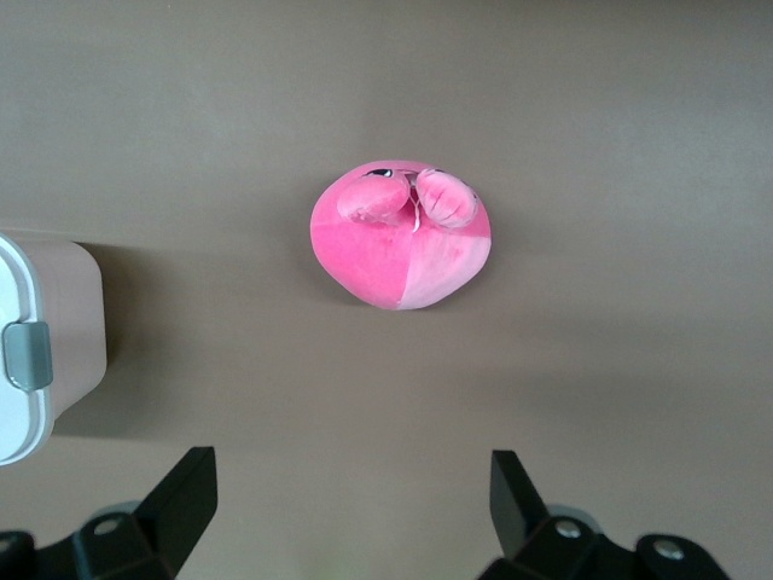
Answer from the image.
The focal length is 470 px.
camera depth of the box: 44cm
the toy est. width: 16cm
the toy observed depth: 41cm
